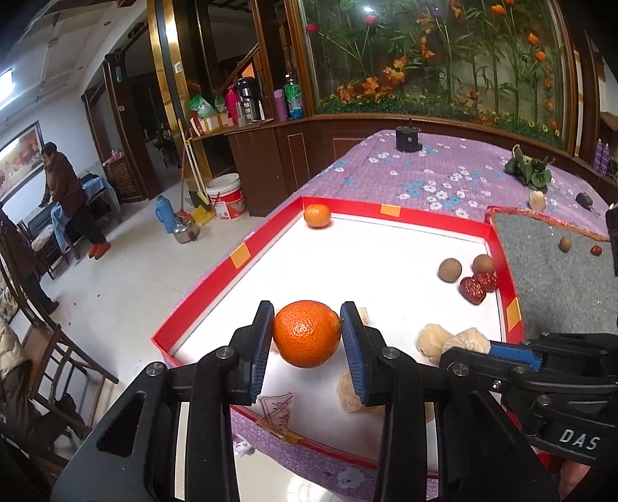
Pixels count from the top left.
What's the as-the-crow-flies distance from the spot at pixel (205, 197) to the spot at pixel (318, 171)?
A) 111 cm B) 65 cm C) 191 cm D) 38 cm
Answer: A)
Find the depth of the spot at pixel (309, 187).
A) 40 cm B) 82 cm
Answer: A)
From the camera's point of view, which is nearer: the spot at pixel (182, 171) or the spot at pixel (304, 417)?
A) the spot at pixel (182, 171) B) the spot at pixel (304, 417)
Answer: B)
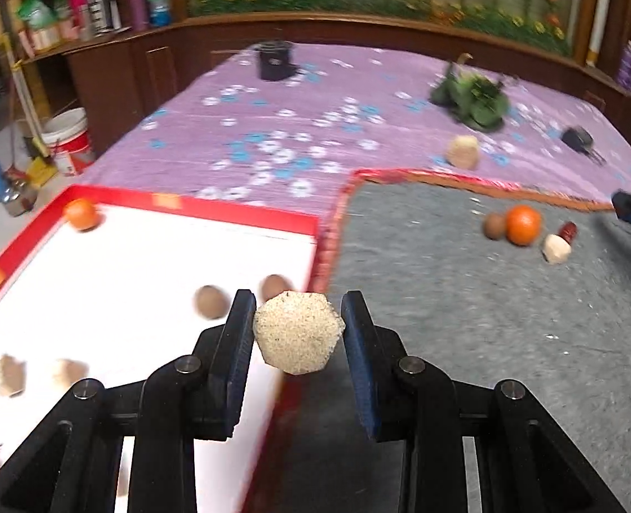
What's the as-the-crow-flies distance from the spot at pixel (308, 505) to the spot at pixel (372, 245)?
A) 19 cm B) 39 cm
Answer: A)
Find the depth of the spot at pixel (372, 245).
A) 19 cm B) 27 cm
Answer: B)
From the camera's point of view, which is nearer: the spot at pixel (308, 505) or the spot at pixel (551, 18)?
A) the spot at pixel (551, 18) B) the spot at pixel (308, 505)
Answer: B)
